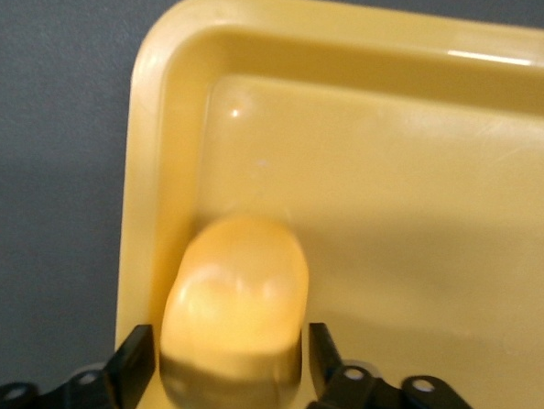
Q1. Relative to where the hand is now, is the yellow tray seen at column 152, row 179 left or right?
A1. left

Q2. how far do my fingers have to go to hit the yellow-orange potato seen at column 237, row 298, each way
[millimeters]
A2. right 5 mm, up 39 mm, back 39 mm

